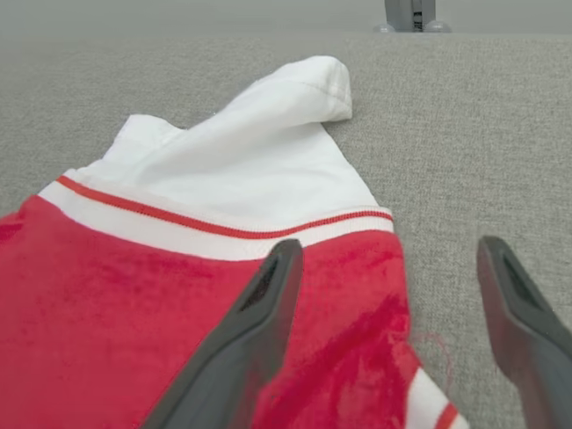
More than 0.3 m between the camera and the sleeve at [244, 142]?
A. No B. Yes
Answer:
A
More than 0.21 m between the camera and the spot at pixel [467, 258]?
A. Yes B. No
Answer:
B
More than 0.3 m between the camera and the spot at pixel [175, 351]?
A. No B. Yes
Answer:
A
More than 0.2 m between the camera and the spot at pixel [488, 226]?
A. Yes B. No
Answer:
B
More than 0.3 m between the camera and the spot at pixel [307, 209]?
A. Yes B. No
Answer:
B
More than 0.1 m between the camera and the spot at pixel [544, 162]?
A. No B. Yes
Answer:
B
